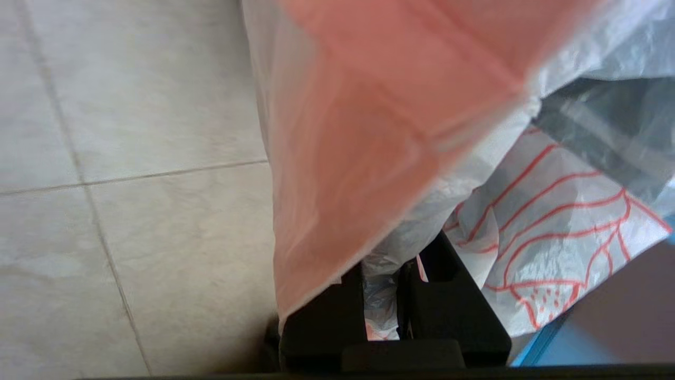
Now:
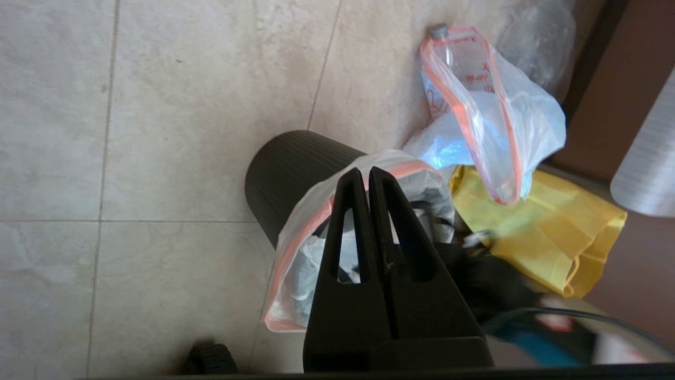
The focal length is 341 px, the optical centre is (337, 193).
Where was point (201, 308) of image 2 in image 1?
[269, 279]
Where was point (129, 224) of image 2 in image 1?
[133, 182]
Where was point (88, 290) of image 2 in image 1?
[109, 280]
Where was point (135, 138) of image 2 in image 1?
[87, 29]
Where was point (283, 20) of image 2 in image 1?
out of view
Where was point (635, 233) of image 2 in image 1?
out of view
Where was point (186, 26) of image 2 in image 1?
out of view
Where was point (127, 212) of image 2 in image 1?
[122, 165]
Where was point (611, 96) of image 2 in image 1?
out of view
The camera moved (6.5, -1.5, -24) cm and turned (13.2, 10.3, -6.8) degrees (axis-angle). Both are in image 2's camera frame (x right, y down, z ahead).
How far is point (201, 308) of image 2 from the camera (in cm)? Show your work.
Match in image 1: (269, 279)
Lens distortion: small
Without the rotation = (269, 279) rotated by (-13.2, -10.3, 6.8) degrees = (176, 363)
Shift in y = 363 − 308 = 55 px
Pixels from centre = 363 − 193 = 170 px
Depth = (focal length × move down − pixels from centre × move ahead) / shift = (341 × (-1.5) − 170 × (-24)) / 55 = (-511.5 − (-4080)) / 55 = 3568.5 / 55 = 64.9 cm
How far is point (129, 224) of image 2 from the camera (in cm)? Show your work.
Match in image 1: (133, 182)
Lens distortion: small
Without the rotation = (133, 182) rotated by (-13.2, -10.3, 6.8) degrees = (34, 233)
Shift in x = 34 − 129 = -95 px
Pixels from centre = 34 − 337 = -303 px
Depth = (focal length × move right − pixels from centre × move ahead) / shift = (341 × 6.5 − (-303) × (-24)) / (-95) = (2216.5 − 7272) / (-95) = -5055.5 / (-95) = 53.2 cm
